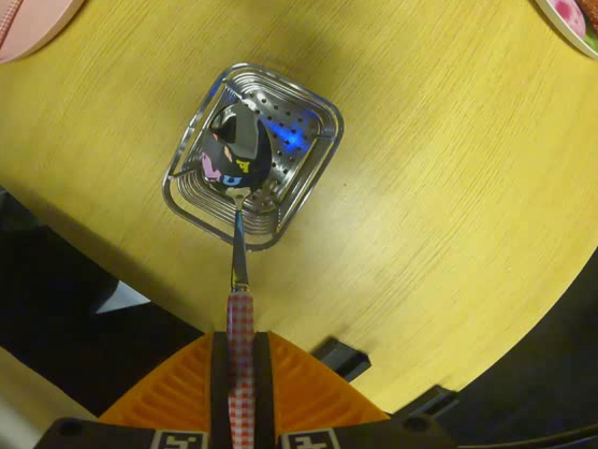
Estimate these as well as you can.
Question: Looking at this photo, what's the depth of the pink plate near 62,10?
Answer: about 21.6 cm

Question: Looking at this photo, what's the depth of the spot at pixel 98,170?
Answer: about 27.1 cm

Question: Looking at this photo, what's the depth of the spot at pixel 280,203?
Answer: about 27.0 cm

Question: Looking at this photo, what's the depth of the spot at pixel 9,146?
Answer: about 25.8 cm

Question: Looking at this photo, what's the depth of the spot at pixel 320,436?
Answer: about 7.0 cm

Question: Looking at this photo, what's the depth of the spot at pixel 500,86?
Answer: about 25.9 cm

Question: Which of the spot at pixel 163,23 and the spot at pixel 380,333 is the camera farther from?
Answer: the spot at pixel 380,333

